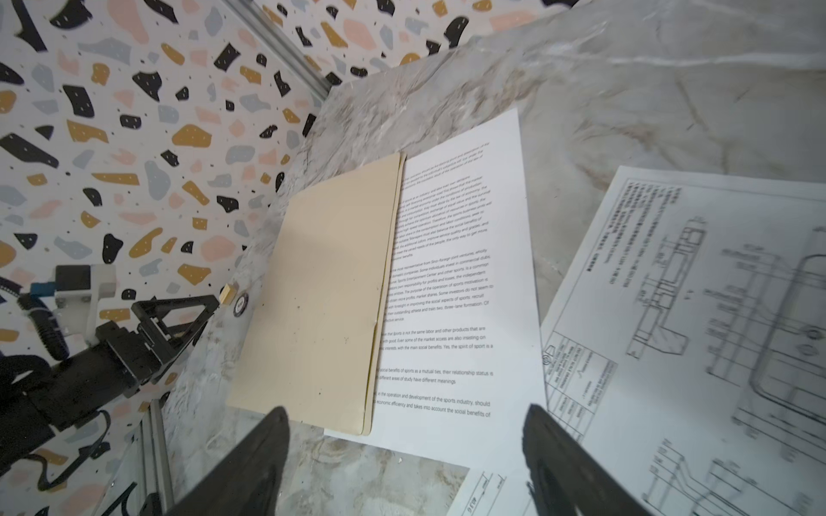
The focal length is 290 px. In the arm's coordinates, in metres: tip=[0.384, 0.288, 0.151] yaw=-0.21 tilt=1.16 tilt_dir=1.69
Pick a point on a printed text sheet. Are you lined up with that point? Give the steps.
Printed text sheet: at (451, 276)
Spot straight below the gripper: (528, 437)
Gap right in the picture ≈ -0.039 m
Gap up in the picture ≈ 0.119 m
Picture right, in the arm's axes = (cos(yaw), sin(yaw)) = (cos(-0.21), sin(-0.21)) = (0.978, -0.208)
Picture up, in the arm's axes = (-sin(yaw), cos(yaw)) = (0.208, 0.978)
Move = gap right · picture right + gap up · picture up = -0.039 · (0.978, -0.208) + 0.119 · (0.208, 0.978) = (-0.013, 0.124) m
Target = tip + move = (0.384, 0.288) + (-0.013, 0.124) = (0.371, 0.412) m
Length of the move = √((-0.013)² + 0.124²) = 0.125 m
Lined up (within 0.02 m)? 0.125 ≥ 0.02, so no
